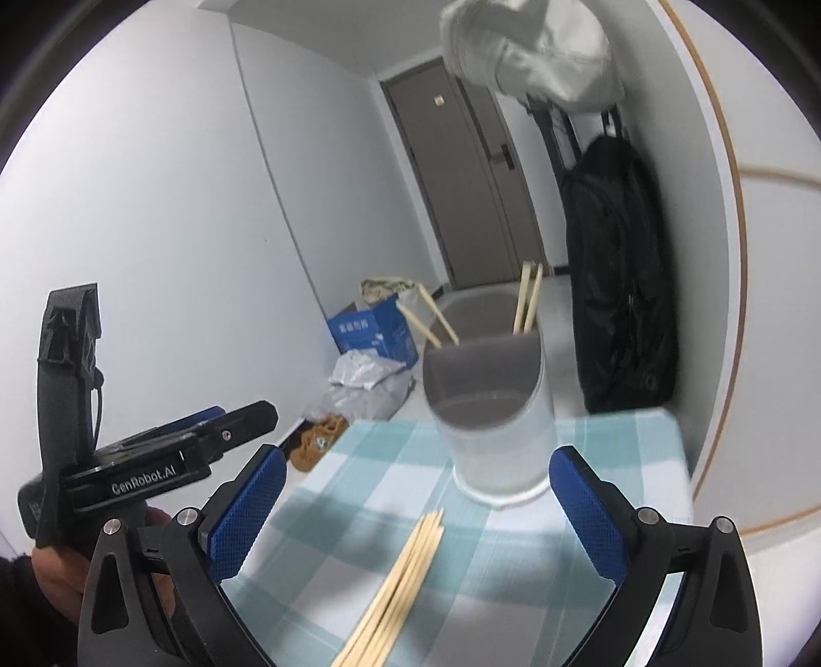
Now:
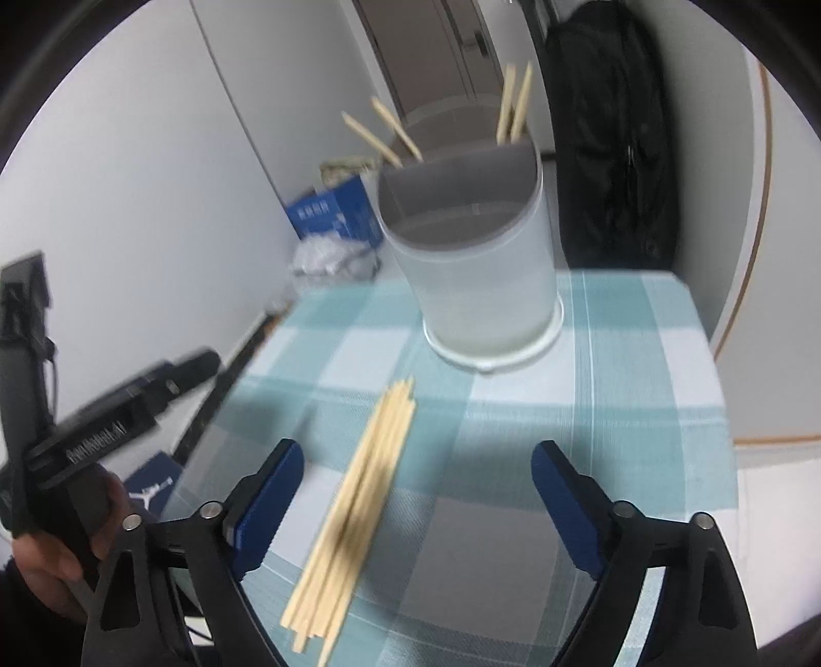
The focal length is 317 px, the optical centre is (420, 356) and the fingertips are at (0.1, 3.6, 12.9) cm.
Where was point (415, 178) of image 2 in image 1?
[452, 362]
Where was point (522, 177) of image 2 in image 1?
[529, 368]
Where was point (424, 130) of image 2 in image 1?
[459, 314]
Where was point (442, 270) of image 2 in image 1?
[469, 442]
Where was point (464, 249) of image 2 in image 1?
[485, 429]
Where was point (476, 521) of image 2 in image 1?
[483, 614]
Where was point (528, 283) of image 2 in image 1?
[532, 445]
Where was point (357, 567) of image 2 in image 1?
[392, 639]
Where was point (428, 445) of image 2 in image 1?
[451, 560]
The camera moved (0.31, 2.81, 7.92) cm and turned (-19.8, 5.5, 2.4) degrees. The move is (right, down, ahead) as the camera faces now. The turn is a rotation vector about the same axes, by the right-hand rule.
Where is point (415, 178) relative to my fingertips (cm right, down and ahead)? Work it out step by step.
Same point in image 1: (452, 362)
Lens distortion: too large to triangulate
Estimated depth ≈ 19.5 cm
Right of the camera ≈ -0.3 cm
Down from the camera ≈ -12.4 cm
From the fingertips = (right, down, depth) - fingertips = (-0.3, -12.4, 19.5) - (0.1, 3.6, 12.9) = (-0.4, -16.0, 6.6) cm
Would the fingertips close on that exact spot? no
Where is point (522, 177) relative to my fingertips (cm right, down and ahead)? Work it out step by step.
Same point in image 1: (529, 368)
Lens distortion: too large to triangulate
Estimated depth ≈ 17.4 cm
Right of the camera ≈ 6.6 cm
Down from the camera ≈ -11.6 cm
From the fingertips = (right, down, depth) - fingertips = (6.6, -11.6, 17.4) - (0.1, 3.6, 12.9) = (6.5, -15.2, 4.5) cm
Would the fingertips close on that exact spot? no
